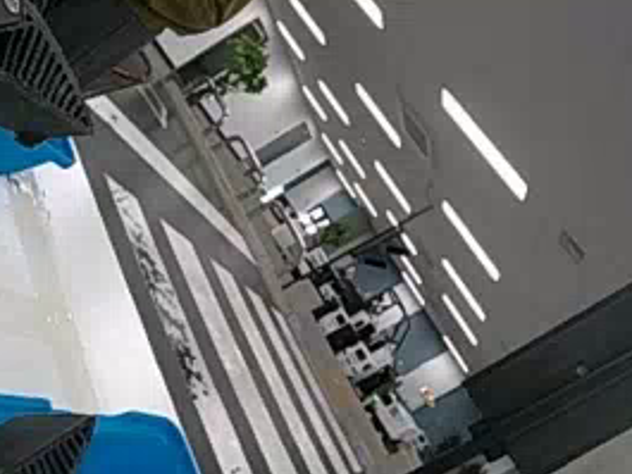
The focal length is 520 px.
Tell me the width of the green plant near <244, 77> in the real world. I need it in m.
0.59 m
